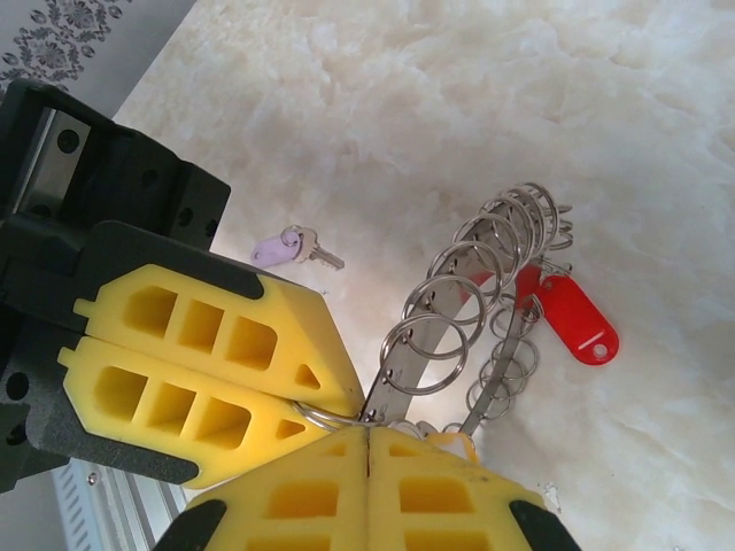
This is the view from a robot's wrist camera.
If the robot pushed the red key at (572,316) sideways toward the lilac key at (279,249), would it push to the left or right, as seen by the camera?
Answer: left
To find the lilac key at (279,249) in the image after spotting the red key at (572,316), should I look right or left?
Answer: left
